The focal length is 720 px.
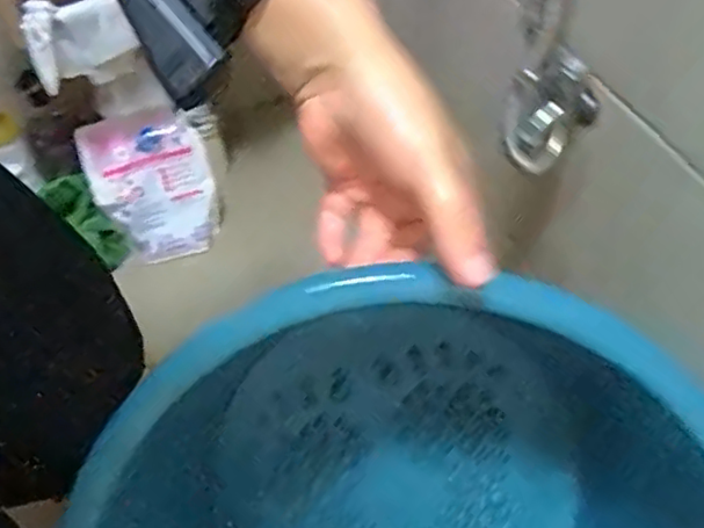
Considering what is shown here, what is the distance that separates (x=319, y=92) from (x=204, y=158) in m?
0.946

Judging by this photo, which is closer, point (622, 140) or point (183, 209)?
point (622, 140)

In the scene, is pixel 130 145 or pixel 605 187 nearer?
pixel 605 187

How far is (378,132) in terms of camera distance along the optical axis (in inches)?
12.57

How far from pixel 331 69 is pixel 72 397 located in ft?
1.038

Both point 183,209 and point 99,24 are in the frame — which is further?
point 183,209

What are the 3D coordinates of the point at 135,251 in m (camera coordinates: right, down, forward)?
(-0.371, -0.022, 1.223)

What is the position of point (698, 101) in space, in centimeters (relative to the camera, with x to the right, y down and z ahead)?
(26.5, -12.4, 55.1)

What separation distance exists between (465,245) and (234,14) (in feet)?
0.490

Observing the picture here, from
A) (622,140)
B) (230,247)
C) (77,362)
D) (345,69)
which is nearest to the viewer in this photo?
(345,69)

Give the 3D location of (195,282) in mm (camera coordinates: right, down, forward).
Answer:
(-316, 37, 1445)

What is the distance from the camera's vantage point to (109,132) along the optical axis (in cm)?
116.2

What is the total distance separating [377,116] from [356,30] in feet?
0.130

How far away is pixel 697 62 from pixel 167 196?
0.886 meters

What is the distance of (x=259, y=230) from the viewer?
1.440 meters

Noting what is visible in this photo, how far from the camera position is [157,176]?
1.190 m

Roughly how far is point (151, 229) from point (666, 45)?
2.913 ft

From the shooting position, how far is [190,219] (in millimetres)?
1247

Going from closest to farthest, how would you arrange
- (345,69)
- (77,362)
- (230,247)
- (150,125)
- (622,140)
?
(345,69)
(77,362)
(622,140)
(150,125)
(230,247)

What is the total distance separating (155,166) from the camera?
3.889 feet

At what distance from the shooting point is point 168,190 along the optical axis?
47.62 inches

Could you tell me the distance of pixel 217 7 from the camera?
0.329 m

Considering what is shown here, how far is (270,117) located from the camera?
1396 mm
